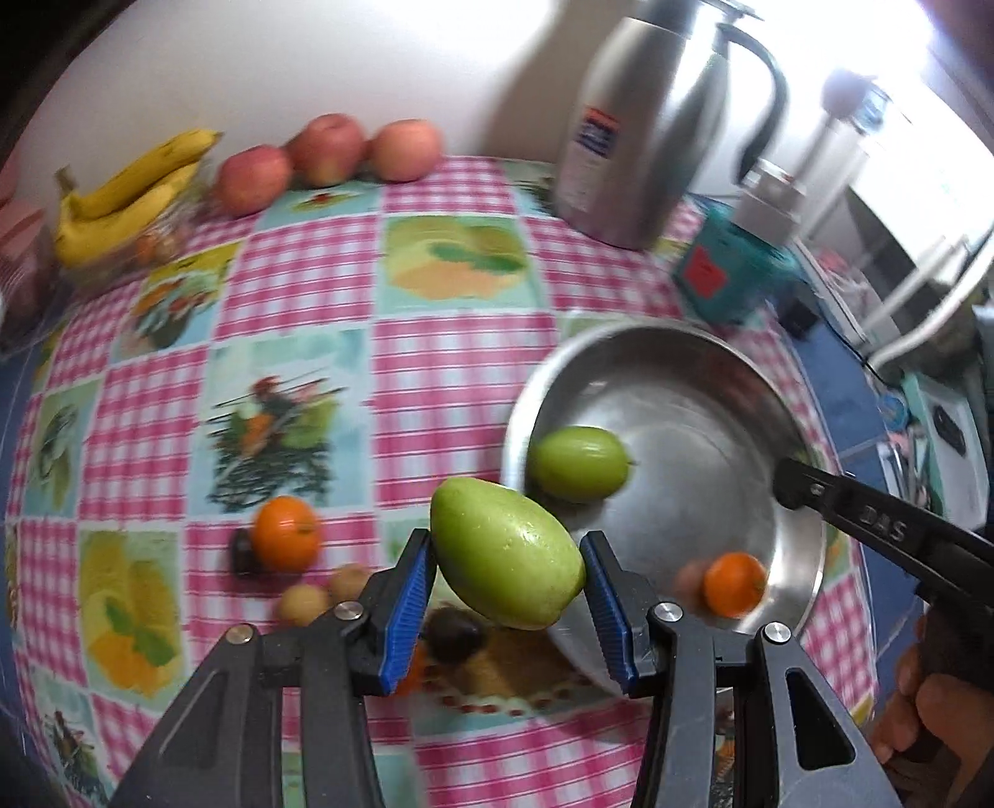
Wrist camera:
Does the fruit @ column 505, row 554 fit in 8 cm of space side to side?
Yes.
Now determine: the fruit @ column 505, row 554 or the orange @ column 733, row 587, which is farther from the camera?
The orange.
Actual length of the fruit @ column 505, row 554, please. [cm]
That's around 4.9 cm.
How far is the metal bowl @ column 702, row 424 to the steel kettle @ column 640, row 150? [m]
Around 0.220 m.
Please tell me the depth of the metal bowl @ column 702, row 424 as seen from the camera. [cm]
I'd estimate 24.3 cm.
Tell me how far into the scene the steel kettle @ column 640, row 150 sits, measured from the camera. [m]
The camera is 0.222 m from the steel kettle @ column 640, row 150.
